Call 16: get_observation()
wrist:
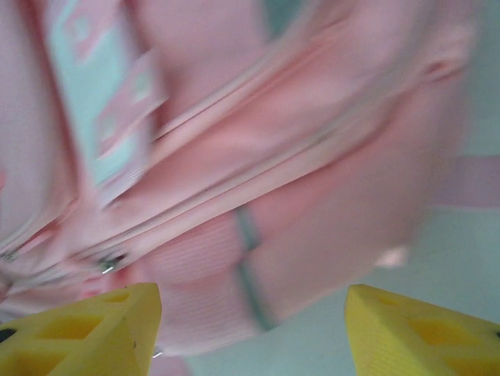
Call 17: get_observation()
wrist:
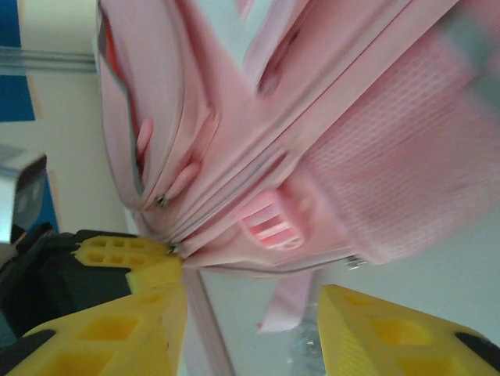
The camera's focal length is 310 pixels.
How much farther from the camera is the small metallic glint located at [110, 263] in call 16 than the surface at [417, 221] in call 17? 5.6 cm.
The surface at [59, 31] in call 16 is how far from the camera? 17.1 cm.
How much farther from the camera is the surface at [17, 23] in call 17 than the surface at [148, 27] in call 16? 41.4 cm.
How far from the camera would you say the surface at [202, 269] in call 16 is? 16.6 cm.
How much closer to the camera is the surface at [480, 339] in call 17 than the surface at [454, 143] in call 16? 7.9 cm.
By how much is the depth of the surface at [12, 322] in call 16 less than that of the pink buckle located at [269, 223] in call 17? 10.4 cm.
